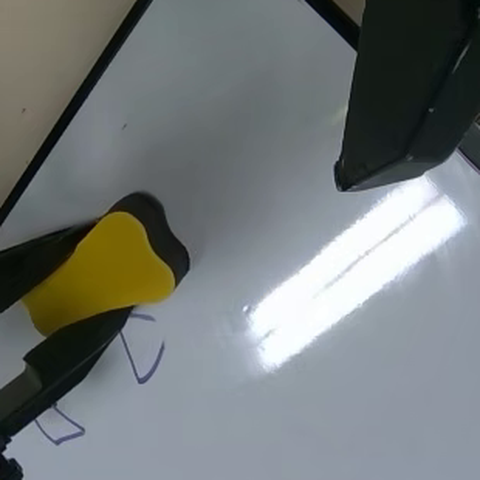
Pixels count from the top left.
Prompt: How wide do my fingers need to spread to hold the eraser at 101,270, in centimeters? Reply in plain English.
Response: About 2.9 cm.

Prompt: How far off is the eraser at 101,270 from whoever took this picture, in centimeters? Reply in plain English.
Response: That's 21.8 cm.

